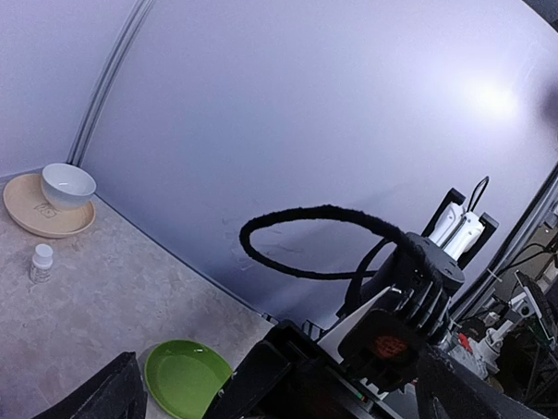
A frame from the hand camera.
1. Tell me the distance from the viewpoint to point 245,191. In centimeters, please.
71.1 cm
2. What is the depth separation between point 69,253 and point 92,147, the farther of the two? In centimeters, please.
26.7 cm
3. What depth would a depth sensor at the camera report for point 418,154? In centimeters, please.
62.2 cm
